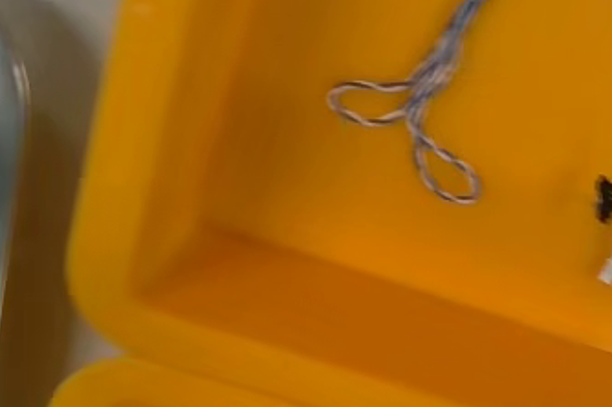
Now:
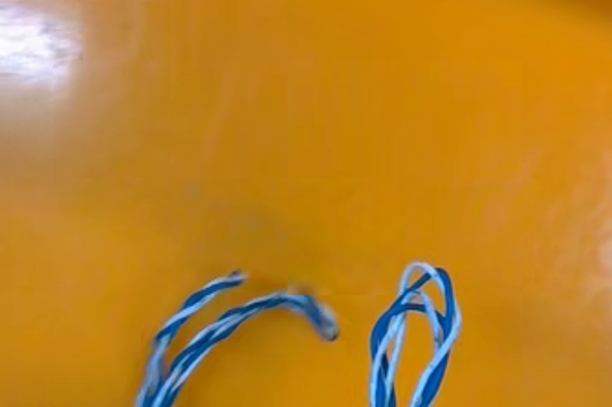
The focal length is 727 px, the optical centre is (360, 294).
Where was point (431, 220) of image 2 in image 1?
out of view
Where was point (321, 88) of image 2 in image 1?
out of view
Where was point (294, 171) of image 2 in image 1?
out of view
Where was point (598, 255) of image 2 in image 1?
out of view
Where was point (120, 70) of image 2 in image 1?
out of view
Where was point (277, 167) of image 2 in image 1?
out of view
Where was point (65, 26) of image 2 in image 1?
out of view
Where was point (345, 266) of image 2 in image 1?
out of view
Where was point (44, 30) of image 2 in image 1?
out of view
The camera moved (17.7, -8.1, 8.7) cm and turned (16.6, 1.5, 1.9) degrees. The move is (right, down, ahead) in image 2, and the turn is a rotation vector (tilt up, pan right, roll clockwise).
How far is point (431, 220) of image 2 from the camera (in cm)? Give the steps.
Match in image 1: out of view, so can't triangulate
Depth by eye ≈ 14.8 cm
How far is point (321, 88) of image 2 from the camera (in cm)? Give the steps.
Match in image 1: out of view, so can't triangulate
Depth by eye ≈ 14.4 cm
